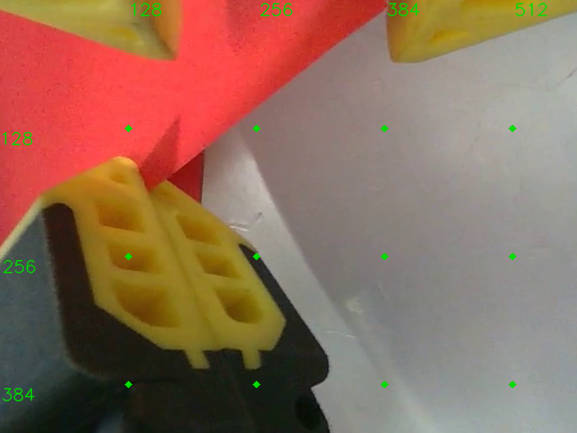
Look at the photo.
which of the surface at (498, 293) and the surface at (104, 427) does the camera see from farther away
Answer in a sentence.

Between the surface at (498, 293) and the surface at (104, 427), the object deeper in the scene is the surface at (498, 293).

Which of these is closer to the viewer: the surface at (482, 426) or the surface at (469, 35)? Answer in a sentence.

In this photo, of the surface at (482, 426) and the surface at (469, 35), the one closer to the camera is the surface at (469, 35).

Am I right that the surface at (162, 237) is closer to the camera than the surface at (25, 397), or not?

Nope.

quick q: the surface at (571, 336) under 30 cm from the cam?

Yep.

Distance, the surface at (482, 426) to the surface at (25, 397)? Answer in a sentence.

The real-world distance between the surface at (482, 426) and the surface at (25, 397) is approximately 13.7 cm.

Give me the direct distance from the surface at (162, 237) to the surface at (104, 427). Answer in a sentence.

The actual distance between the surface at (162, 237) and the surface at (104, 427) is close to 4.2 cm.

